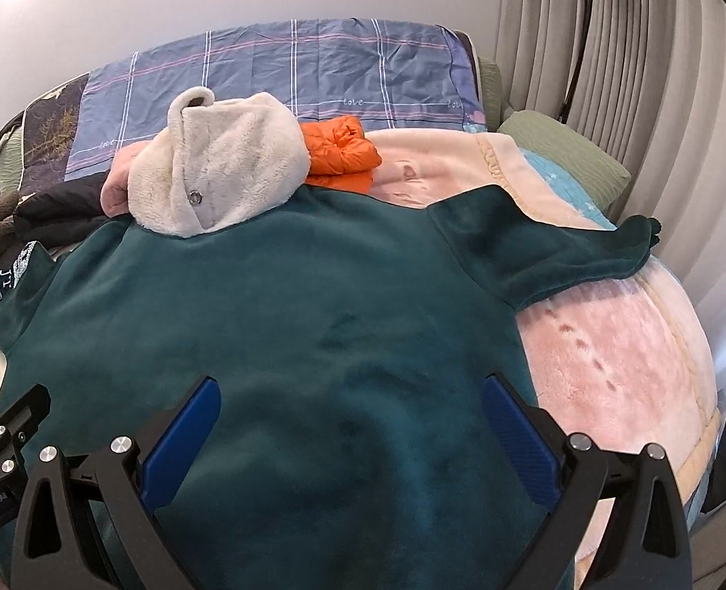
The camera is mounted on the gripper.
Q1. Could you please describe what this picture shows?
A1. A dark teal garment is spread out on a bed in front of a gripper with blue pads, with a folded cream fleece item, an orange puffy item, bedding and curtains beyond it.

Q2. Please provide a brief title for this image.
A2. Teal Garment Spread on a Bed

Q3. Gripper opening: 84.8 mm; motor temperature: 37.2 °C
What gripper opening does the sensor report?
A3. 84.8 mm

Q4. Where along the depth axis is the large dark teal fleece sweatshirt located at 276,323, counting from the camera? A rough figure will do. Reply in plain English.
A4. It's 243 millimeters away.

Q5. which one closer to camera, the orange puffer located at 343,154 or the point at 190,216? Reply in plain English.
A5. The point at 190,216, by the look of it.

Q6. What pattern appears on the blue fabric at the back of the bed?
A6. It has a pattern of crossing white and pink lines.

Q7. What is the distance between the pink blanket located at 612,353 and the orange puffer located at 343,154, measured point to point? A rough figure will do. Reply in plain English.
A7. Roughly 396 millimeters in a straight line.

